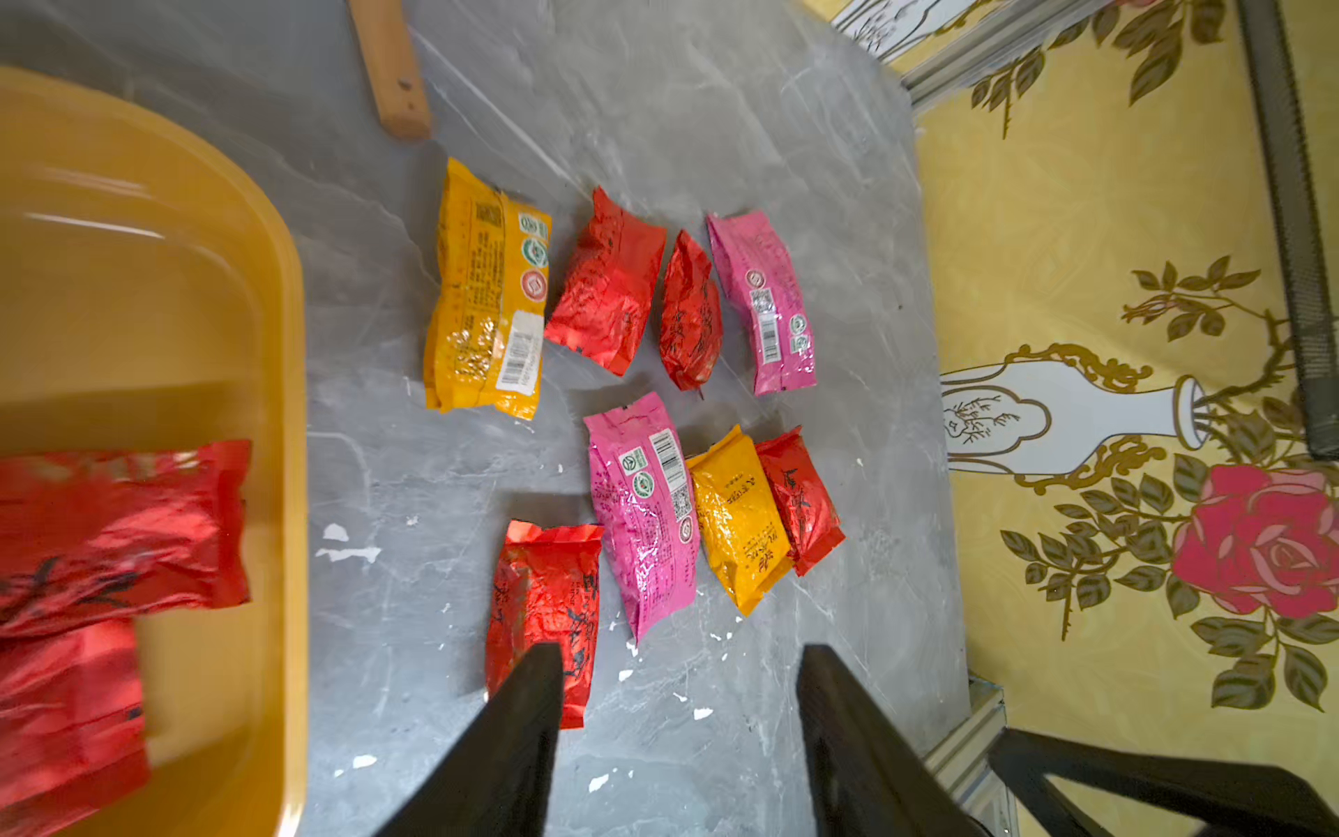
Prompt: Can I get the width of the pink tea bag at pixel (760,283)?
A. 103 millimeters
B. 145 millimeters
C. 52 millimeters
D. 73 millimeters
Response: C

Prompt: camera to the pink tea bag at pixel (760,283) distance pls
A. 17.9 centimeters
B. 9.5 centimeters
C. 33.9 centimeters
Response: C

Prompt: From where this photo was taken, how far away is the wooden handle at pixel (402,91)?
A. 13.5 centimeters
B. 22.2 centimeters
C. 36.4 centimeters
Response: B

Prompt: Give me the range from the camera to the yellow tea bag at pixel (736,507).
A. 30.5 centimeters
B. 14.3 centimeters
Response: A

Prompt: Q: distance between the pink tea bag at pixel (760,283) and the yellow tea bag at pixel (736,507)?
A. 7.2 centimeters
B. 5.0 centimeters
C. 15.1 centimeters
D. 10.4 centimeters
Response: C

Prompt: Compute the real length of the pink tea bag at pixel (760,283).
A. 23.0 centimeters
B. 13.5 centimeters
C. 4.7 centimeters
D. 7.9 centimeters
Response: B

